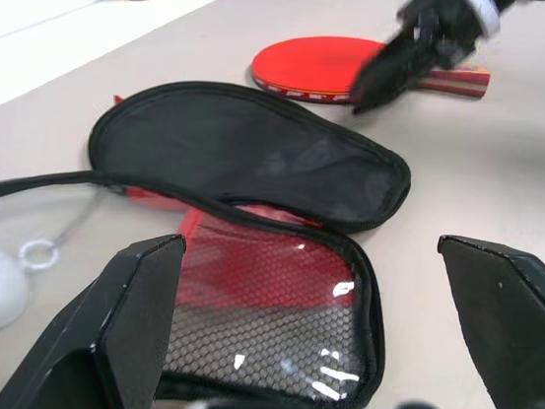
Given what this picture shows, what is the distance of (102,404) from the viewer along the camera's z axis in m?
0.063

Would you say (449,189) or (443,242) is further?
(449,189)

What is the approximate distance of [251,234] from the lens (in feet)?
0.793

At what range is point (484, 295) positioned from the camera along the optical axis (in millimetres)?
81

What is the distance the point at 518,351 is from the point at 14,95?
500mm

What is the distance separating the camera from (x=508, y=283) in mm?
73

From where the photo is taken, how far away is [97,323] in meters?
0.062

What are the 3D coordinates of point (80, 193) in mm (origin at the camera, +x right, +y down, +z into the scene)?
(-142, -8, 289)

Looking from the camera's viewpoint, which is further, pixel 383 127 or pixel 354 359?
pixel 383 127

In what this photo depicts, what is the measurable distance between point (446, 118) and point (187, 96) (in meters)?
0.250

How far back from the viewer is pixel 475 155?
1.037 feet

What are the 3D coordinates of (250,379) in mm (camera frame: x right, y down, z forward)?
(-10, 81, 177)

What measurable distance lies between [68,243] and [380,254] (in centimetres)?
20.1

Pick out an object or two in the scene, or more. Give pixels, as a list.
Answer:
- table tennis paddle [325,67]

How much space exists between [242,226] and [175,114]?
0.551ft

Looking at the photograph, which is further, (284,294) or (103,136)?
(103,136)

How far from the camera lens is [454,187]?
0.943 feet

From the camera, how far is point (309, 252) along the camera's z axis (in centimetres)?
23.7
